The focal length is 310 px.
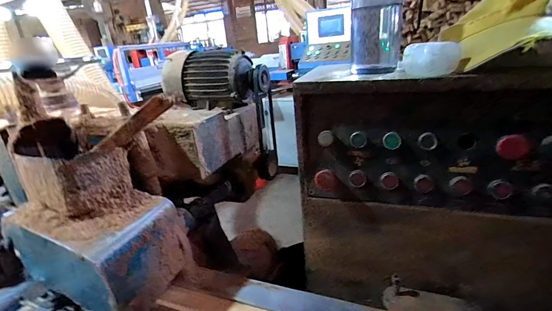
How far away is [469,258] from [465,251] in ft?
0.07

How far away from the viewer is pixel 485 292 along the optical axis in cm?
61.1

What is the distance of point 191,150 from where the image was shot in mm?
714

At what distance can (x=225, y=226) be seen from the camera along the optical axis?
2.32 m

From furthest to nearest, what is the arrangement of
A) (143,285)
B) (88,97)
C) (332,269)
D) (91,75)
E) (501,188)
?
1. (91,75)
2. (88,97)
3. (332,269)
4. (143,285)
5. (501,188)

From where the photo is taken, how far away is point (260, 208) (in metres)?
2.36

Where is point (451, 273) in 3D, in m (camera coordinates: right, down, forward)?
(0.353, 0.237, 0.617)

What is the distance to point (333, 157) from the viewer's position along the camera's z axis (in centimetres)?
56.4

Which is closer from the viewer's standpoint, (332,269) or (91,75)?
(332,269)

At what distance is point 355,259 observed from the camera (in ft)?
2.10

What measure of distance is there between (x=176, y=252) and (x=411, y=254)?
19.06 inches

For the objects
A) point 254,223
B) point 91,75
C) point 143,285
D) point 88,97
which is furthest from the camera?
point 254,223

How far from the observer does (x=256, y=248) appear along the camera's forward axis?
122.2 centimetres

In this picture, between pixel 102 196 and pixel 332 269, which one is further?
pixel 332 269

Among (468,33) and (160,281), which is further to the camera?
(160,281)

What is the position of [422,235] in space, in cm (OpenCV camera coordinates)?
(28.5, 15.6, 59.6)

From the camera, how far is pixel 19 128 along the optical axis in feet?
2.03

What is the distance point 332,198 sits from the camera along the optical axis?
583 mm

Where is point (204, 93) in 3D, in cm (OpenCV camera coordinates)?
(-20.7, -18.0, 89.3)

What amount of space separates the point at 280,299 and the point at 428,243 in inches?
12.15

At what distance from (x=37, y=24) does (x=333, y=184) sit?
1669 mm

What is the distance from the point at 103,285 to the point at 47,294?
29.7 cm

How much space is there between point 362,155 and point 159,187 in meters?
0.45
